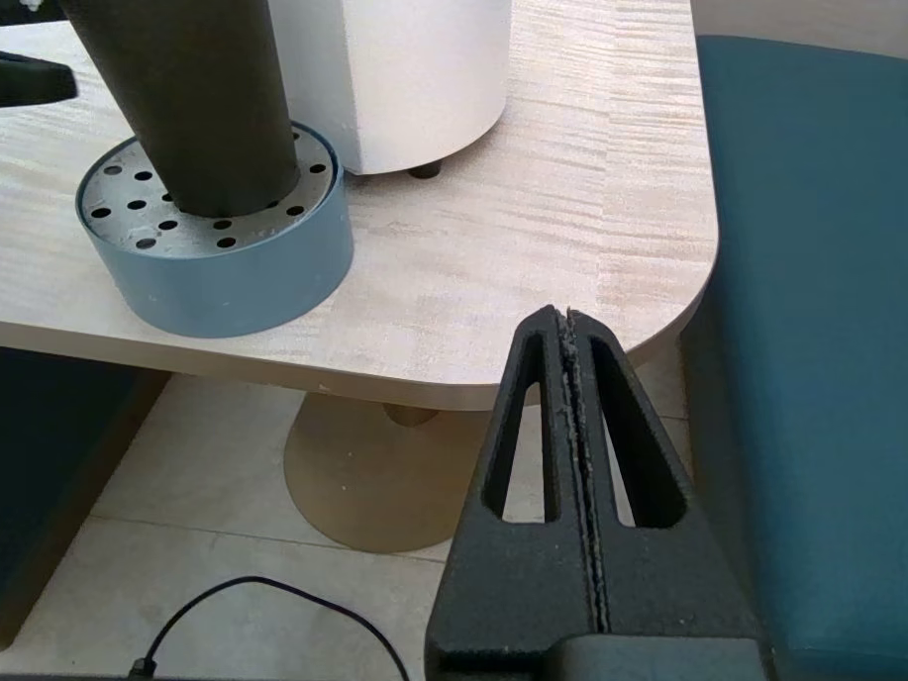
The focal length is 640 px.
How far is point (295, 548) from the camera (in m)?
1.024
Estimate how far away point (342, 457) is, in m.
1.107
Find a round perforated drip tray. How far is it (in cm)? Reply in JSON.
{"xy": [132, 216], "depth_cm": 28.9}
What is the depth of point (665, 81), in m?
0.485
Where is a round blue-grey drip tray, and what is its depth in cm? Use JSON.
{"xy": [216, 275], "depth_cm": 27.9}
